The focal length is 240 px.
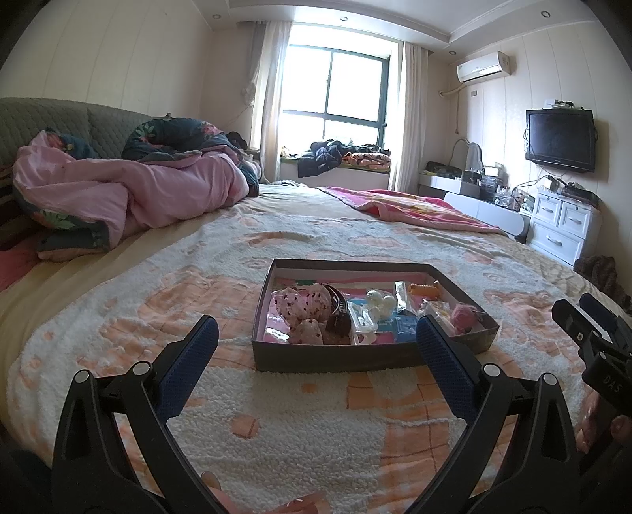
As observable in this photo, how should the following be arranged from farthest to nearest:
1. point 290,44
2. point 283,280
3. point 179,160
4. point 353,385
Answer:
point 290,44, point 179,160, point 283,280, point 353,385

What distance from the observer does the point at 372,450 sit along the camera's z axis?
0.459 ft

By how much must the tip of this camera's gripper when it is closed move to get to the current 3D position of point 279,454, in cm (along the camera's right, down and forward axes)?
(-2.6, 11.6, 0.4)

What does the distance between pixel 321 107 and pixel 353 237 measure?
10.375ft

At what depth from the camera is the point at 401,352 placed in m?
0.222

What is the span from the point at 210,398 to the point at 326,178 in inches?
113.69

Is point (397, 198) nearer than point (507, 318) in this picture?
No

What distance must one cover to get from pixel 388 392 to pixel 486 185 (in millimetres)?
2664

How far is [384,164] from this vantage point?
2.895 metres

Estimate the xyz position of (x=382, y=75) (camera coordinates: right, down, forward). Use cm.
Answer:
(105.8, -274.5, 296.2)

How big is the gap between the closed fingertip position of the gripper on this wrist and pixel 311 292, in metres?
0.187

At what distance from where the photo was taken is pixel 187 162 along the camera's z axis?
70.9cm

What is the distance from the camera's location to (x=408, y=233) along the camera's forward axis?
2.542 ft

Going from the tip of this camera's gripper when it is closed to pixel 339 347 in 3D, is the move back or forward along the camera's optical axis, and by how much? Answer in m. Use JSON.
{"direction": "forward", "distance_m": 0.083}

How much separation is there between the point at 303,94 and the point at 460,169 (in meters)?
2.434

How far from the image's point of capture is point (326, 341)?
26.0 centimetres

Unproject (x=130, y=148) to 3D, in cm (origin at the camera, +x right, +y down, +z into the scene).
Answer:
(-82.4, -46.1, 77.8)

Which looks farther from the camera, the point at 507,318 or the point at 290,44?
the point at 290,44

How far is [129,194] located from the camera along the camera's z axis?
0.530m

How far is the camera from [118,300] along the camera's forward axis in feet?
0.924

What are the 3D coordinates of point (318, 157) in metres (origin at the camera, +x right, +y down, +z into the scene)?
(0.042, -1.134, 2.792)

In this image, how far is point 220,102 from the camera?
2406 mm

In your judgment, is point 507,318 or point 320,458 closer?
point 320,458

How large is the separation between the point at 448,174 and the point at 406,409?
317.8cm

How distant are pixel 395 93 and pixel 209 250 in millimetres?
3353

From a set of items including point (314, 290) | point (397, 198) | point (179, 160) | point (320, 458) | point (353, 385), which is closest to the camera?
point (320, 458)

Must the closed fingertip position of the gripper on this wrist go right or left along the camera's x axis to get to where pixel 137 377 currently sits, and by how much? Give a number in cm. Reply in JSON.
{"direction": "left", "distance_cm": 5.7}
